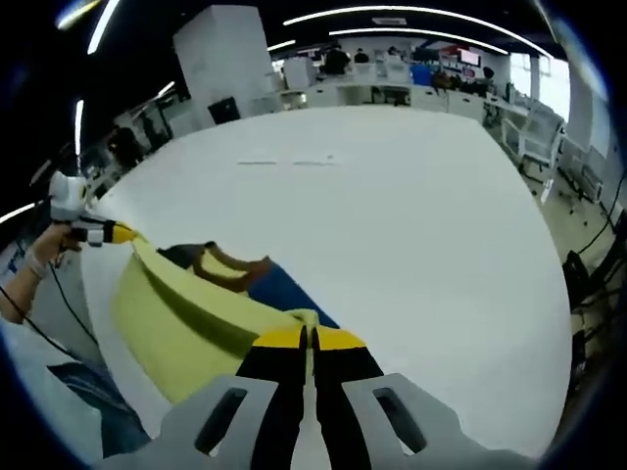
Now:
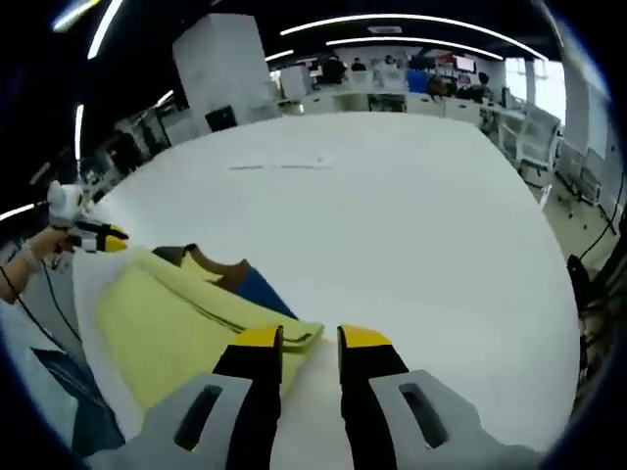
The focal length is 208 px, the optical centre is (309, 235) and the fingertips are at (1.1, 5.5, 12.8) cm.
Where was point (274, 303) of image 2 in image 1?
[301, 299]
